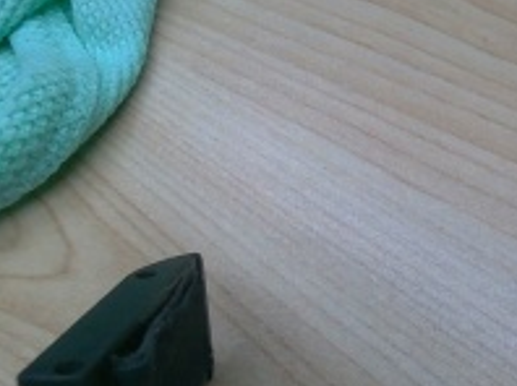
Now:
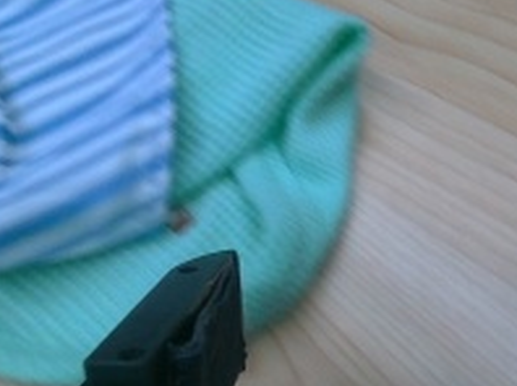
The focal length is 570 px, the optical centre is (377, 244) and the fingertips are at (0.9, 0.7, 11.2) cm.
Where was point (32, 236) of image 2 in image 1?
out of view
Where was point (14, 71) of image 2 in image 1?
out of view
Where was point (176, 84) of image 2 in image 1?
out of view
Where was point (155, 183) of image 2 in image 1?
out of view
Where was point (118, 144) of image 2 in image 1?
out of view
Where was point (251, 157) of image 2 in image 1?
[29, 24]
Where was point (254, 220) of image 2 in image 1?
[28, 87]
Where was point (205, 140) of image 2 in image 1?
out of view
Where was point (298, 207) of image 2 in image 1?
[80, 71]
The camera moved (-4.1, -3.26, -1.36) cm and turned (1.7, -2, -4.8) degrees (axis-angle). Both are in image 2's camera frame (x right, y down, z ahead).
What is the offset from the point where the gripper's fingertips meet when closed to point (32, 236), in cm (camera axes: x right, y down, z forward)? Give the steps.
In image 1: out of view, so can't triangulate
Estimated depth ≈ 13.3 cm
Right of the camera = (x - centre x) · depth / focal length = (32 - 377) · 13.3 / 570 = -8.1 cm
Down from the camera = (y - centre y) · depth / focal length = (236 - 244) · 13.3 / 570 = -0.2 cm
Offset = (right, down, depth) - fingertips = (-8.1, -0.2, 13.3) - (0.9, 0.7, 11.2) = (-9.0, -0.9, 2.1) cm
Between the fingers? no
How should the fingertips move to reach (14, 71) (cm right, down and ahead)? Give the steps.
In image 1: out of view, so can't triangulate
Estimated depth ≈ 15.6 cm
Right of the camera ≈ -10.1 cm
Down from the camera ≈ -4.8 cm
Offset = (right, down, depth) - fingertips = (-10.1, -4.8, 15.6) - (0.9, 0.7, 11.2) = (-11.0, -5.5, 4.4) cm
Between the fingers? no
